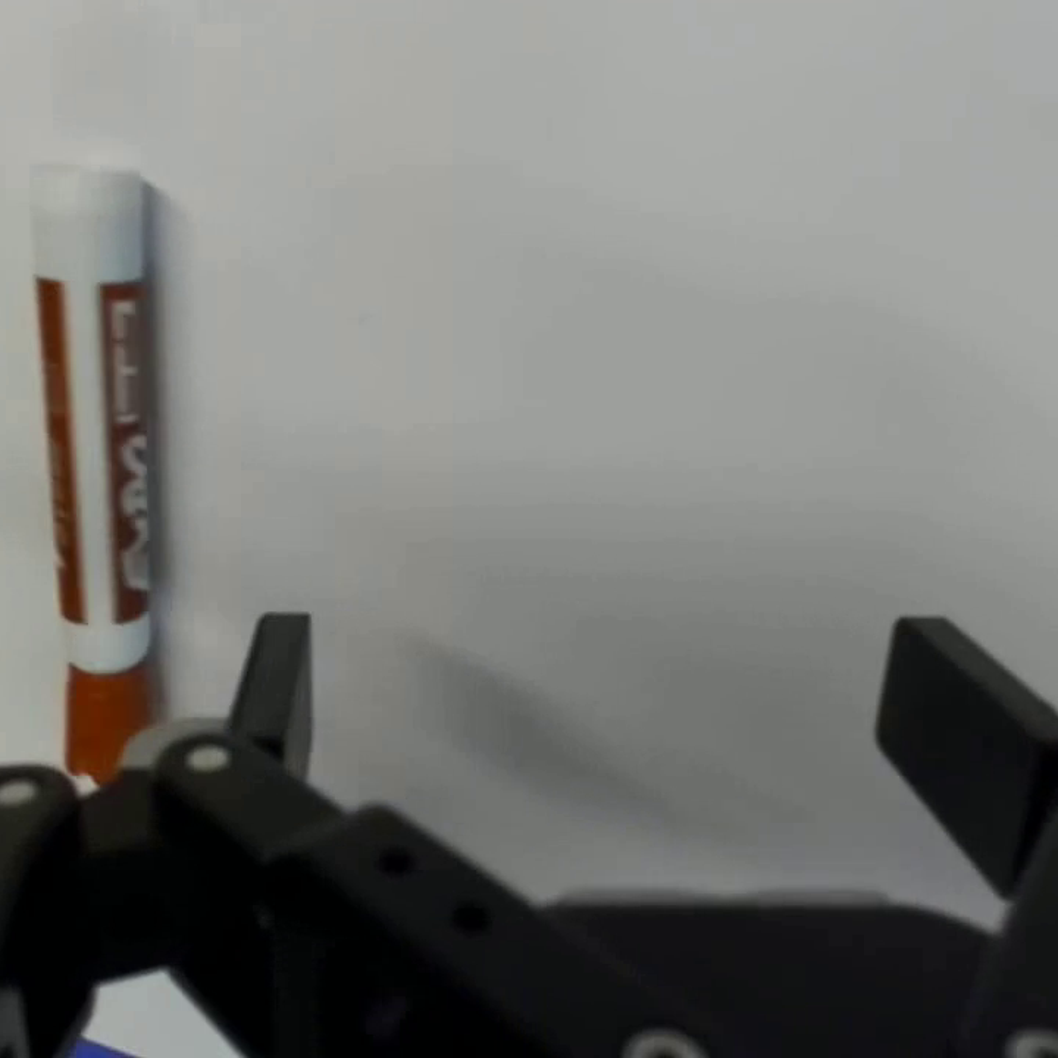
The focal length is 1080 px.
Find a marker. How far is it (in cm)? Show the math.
Position in the image: (84, 200)
Edge pixels: (50, 474), (147, 471)
Size in pixels = √((147 - 50)² + (474 - 471)²) = 97 px
Actual size ≈ 1.7 cm
Distance = focal length · actual size / size in pixels = 1080 · 1.7 / 97 = 18.9 cm
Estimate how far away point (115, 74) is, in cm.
18.3
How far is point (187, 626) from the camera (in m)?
0.224
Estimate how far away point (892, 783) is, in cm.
24.1
